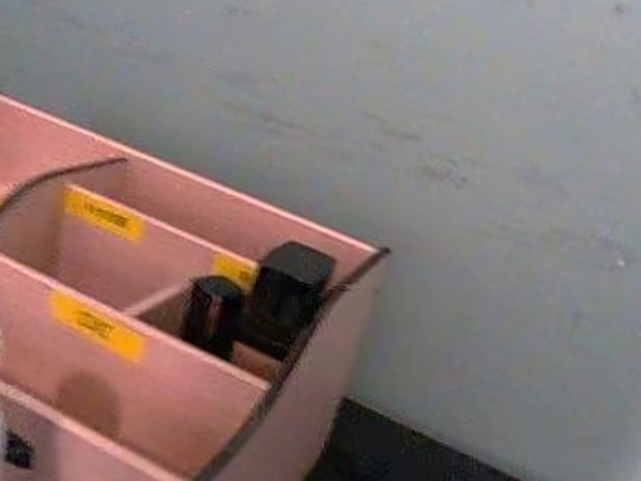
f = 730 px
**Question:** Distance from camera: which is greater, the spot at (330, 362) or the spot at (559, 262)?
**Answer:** The spot at (559, 262)

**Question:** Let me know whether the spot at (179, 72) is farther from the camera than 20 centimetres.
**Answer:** Yes

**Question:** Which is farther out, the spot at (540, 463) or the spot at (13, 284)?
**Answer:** The spot at (540, 463)

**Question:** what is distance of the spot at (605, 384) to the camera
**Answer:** 43.8 centimetres

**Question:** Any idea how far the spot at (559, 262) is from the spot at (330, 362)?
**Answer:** 16.7 centimetres

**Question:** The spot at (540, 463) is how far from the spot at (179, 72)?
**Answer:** 35.6 centimetres

